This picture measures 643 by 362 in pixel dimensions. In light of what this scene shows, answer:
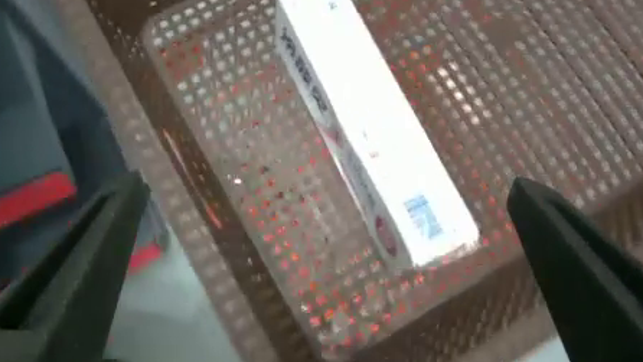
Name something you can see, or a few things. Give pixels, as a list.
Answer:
- basket carton (371,126)

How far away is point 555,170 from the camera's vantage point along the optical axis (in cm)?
39.2

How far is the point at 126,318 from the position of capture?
94.8 cm

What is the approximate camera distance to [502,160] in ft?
1.286

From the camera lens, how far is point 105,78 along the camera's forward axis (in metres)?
0.290

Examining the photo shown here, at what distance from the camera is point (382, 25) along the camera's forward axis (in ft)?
1.345

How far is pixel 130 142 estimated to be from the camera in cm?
27.8
